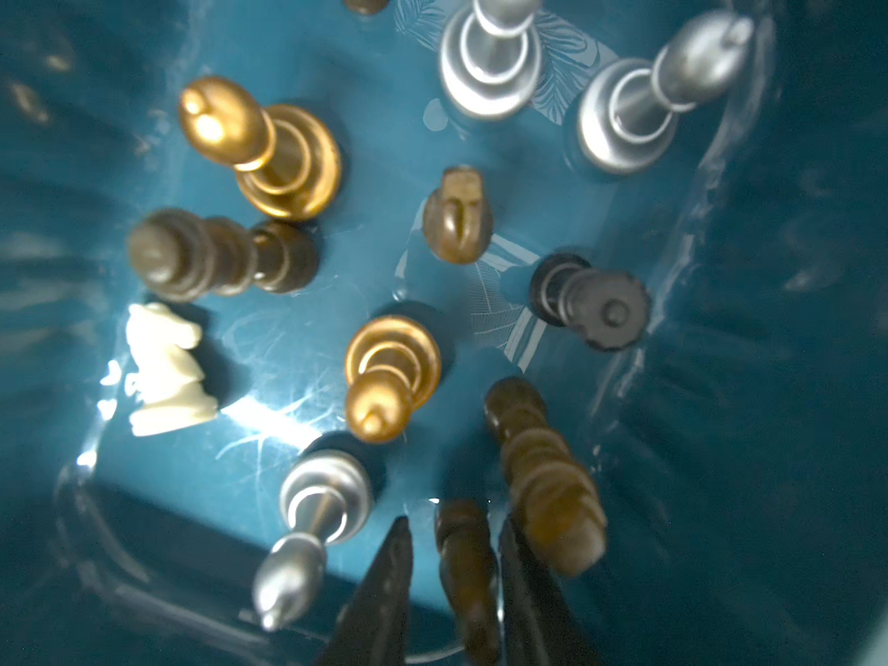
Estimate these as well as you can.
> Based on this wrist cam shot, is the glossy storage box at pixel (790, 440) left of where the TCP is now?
no
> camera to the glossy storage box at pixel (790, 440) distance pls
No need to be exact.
7 centimeters
